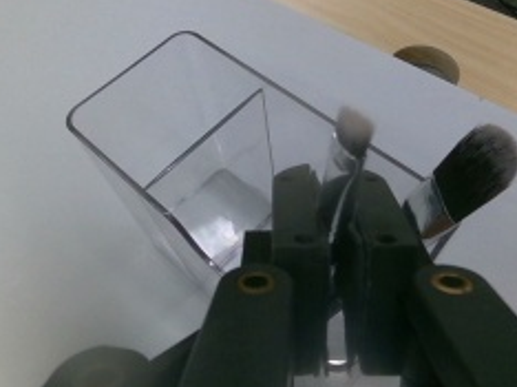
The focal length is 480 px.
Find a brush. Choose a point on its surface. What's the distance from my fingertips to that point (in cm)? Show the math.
Where the fingertips would meet: pixel (319, 212), depth: about 11.2 cm
Brush: pixel (476, 171), depth: about 12.5 cm
Ahead = object depth - fingertip depth = 12.5 - 11.2 = 1.3 cm
Right of the fingertips: about 4.2 cm
Down from the fingertips: about -1.0 cm
Total distance = sqrt(ahead^2 + right^2 + down^2) = sqrt(1.3^2 + 4.2^2 + (-1.0)^2) = 4.5 cm
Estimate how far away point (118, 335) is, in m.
0.23
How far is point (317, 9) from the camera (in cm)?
37.1
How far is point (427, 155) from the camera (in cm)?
26.9
